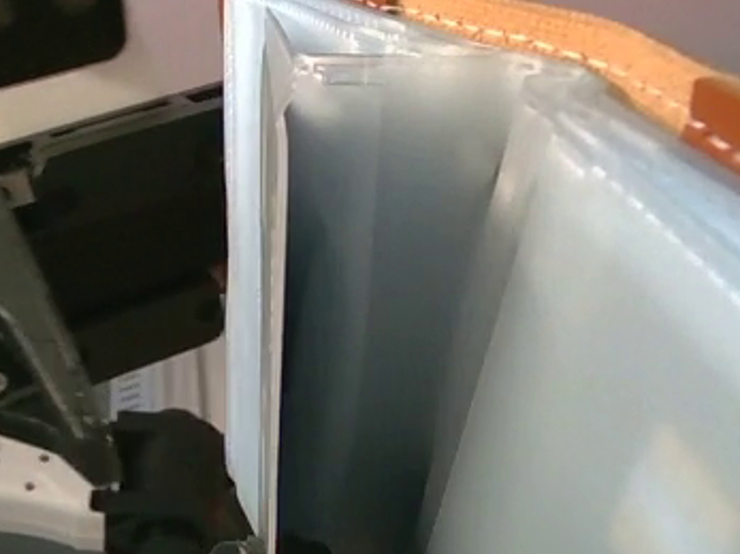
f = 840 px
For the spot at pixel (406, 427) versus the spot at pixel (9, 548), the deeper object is the spot at pixel (9, 548).
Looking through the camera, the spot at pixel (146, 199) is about 21.5 cm away.
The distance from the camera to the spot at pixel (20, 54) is 19.0 cm.
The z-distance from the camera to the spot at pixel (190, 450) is 48.3 cm.
